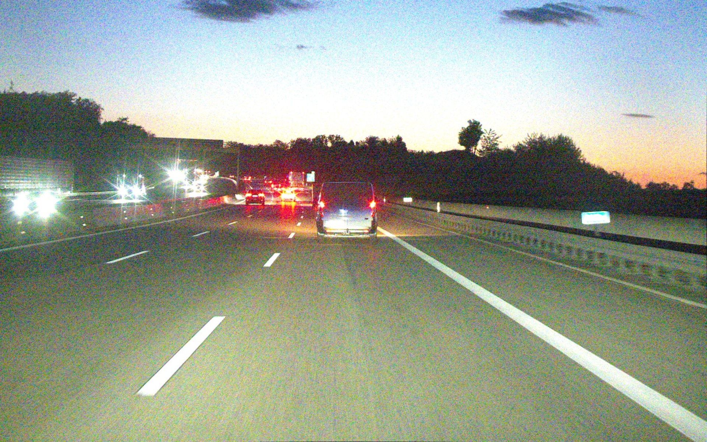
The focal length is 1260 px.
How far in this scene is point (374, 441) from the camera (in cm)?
798

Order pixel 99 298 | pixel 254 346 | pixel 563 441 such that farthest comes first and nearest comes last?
pixel 99 298
pixel 254 346
pixel 563 441

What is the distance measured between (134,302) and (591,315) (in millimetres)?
6303

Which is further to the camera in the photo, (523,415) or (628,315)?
(628,315)

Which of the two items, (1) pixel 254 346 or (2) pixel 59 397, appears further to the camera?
(1) pixel 254 346

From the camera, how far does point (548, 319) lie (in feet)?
52.4

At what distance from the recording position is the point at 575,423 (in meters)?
8.63

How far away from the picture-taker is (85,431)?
26.8ft

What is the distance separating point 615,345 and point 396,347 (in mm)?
2347

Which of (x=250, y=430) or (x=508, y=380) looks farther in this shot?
(x=508, y=380)

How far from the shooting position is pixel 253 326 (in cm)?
1485

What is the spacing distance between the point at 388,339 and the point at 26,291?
767 centimetres

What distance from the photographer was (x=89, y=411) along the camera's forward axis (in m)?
8.85

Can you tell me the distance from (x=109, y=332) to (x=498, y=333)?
4354 mm

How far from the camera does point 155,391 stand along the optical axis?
9.76 metres

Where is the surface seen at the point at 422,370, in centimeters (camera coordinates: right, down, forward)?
(64, 136, 1120)

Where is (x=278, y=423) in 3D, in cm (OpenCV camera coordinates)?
(-50, 141, 863)

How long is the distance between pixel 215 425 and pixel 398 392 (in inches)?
78.0

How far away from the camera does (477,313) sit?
1672cm

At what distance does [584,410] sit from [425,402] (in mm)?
1190

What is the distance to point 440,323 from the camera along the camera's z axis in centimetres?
1524

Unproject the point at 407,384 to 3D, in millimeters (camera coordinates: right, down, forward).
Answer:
(462, 1377, 10427)

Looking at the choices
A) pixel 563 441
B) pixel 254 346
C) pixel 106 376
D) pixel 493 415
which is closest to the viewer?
pixel 563 441
